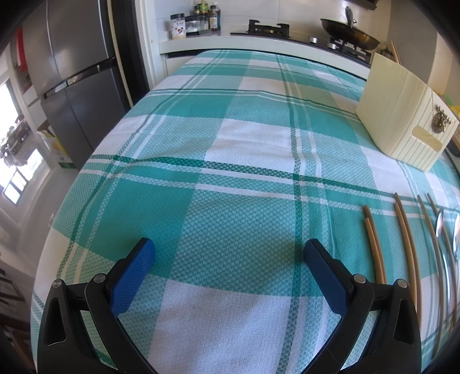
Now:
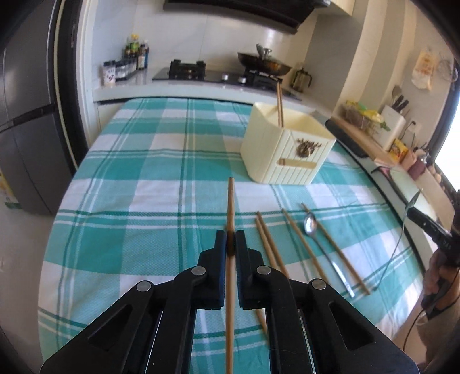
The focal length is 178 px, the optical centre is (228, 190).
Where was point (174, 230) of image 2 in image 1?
[289, 202]
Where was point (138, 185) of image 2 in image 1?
[223, 126]
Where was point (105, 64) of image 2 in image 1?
[172, 17]
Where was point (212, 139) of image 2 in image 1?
[319, 92]
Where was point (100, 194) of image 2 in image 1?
[158, 134]
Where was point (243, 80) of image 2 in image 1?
[333, 46]
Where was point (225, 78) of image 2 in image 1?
[313, 40]
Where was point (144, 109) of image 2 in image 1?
[225, 57]
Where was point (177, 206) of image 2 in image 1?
[292, 162]
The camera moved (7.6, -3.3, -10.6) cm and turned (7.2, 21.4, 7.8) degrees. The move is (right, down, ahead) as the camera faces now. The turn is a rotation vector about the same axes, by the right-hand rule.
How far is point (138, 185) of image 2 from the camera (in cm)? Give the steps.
In image 1: (223, 126)
Lens distortion: too large to triangulate
Depth ≈ 28.2 cm
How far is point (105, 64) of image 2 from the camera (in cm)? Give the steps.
In image 1: (172, 17)
Lens distortion: too large to triangulate
Depth ≈ 45.2 cm
